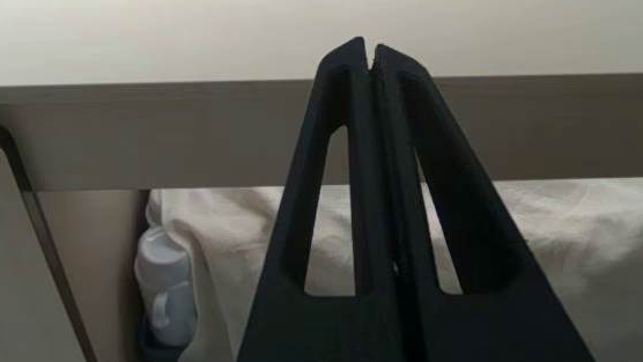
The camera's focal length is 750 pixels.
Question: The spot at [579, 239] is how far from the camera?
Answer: 796 mm

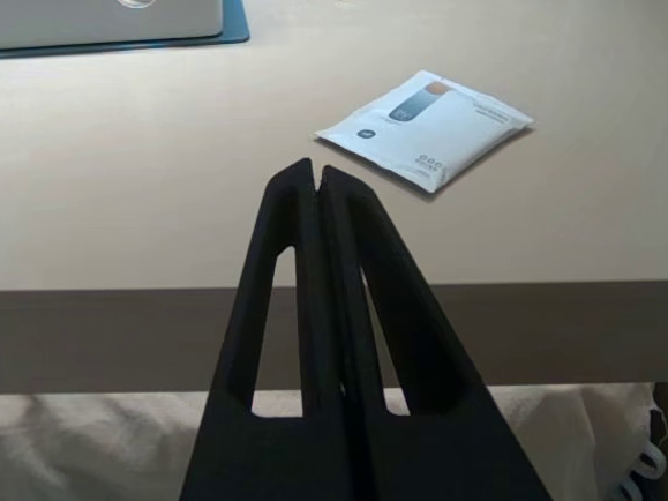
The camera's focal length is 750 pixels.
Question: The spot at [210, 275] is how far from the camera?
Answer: 418 mm

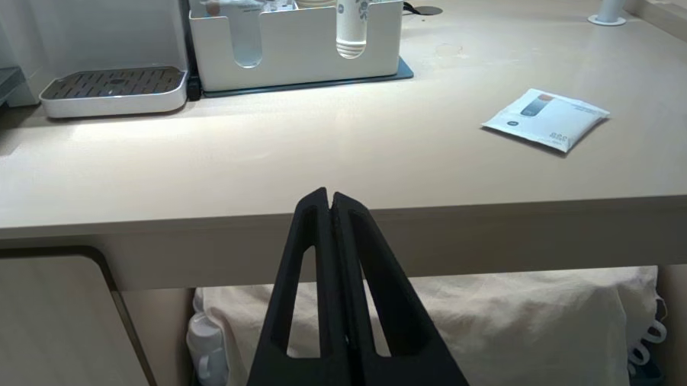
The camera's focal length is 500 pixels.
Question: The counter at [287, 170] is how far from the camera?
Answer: 533 mm

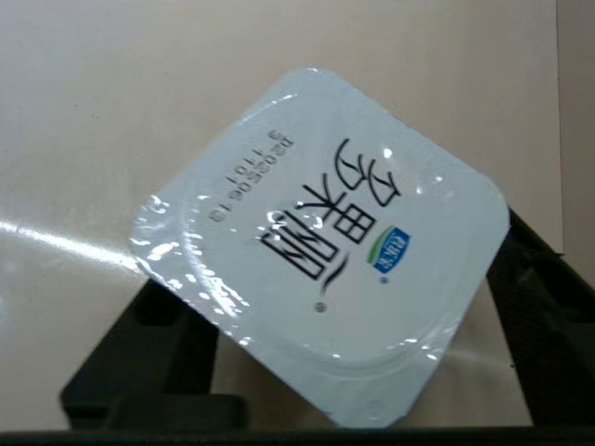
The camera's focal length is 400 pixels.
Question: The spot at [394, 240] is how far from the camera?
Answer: 79 mm

